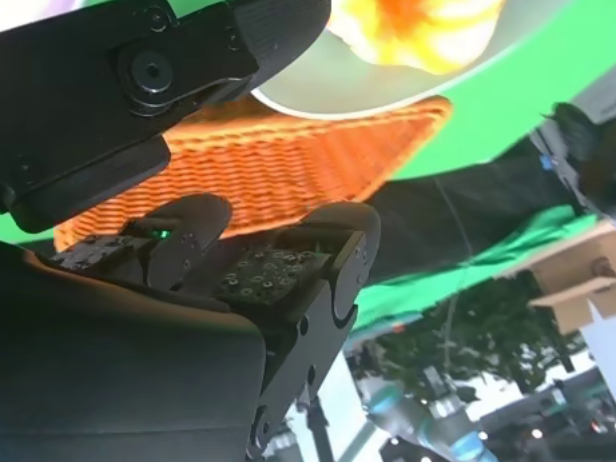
lens-to-spot at pixel (86, 419) distance (cm):
5.4
the spot at pixel (381, 247) vs the spot at pixel (366, 54) farther:
spot at pixel (381, 247)
the spot at pixel (475, 84) distance from the spot at pixel (181, 429) (cm):
57.8
